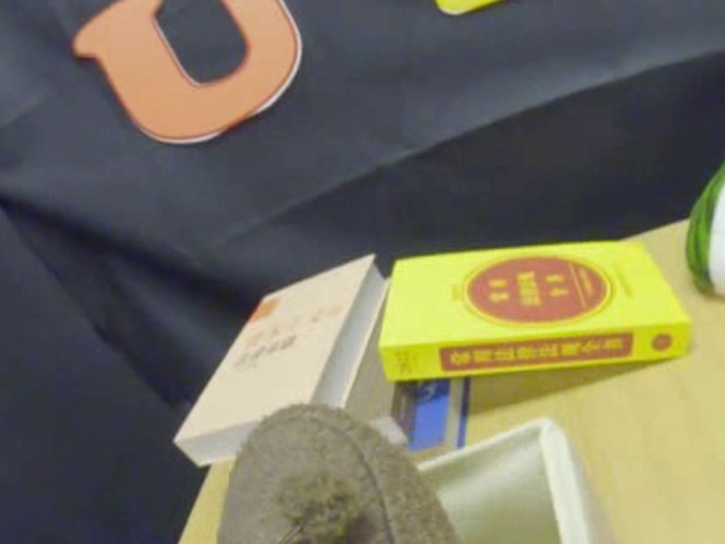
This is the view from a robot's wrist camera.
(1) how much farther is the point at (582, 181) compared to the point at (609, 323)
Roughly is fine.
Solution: 311 mm
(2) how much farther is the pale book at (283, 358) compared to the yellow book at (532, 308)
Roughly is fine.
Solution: 95 mm
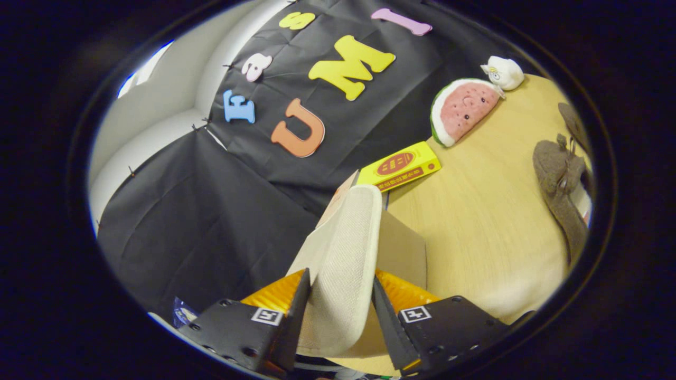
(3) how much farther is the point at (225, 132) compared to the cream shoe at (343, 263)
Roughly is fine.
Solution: 812 mm
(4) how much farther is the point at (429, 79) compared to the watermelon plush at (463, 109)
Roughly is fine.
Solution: 185 mm
